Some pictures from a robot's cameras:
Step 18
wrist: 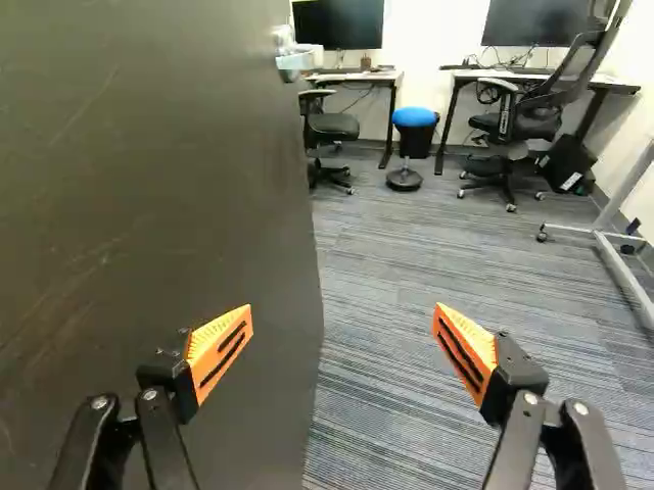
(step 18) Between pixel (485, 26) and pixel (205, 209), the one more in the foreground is pixel (205, 209).
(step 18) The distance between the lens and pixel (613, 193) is 1.69 m.
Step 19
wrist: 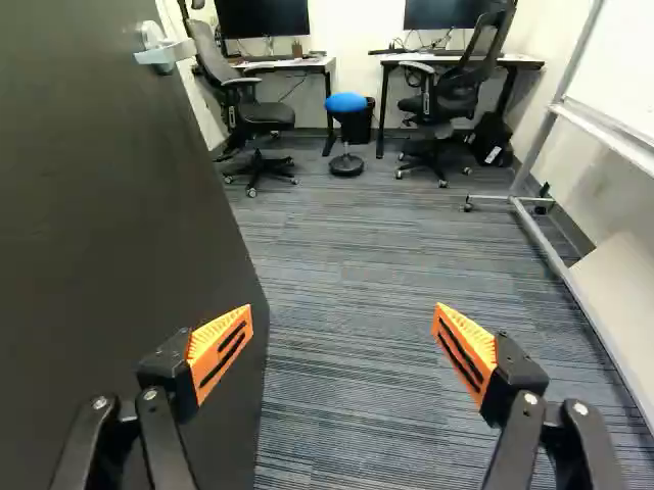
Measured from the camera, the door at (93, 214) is 0.29 m away.
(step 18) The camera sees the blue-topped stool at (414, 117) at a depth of 1.70 m.
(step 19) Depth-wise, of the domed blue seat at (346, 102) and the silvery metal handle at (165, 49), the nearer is the silvery metal handle.
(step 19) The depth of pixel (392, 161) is 2.37 m.
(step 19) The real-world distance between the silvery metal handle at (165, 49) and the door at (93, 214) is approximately 0.29 m.
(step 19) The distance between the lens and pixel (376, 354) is 1.03 m.
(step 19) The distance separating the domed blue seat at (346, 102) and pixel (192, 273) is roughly 1.73 m.
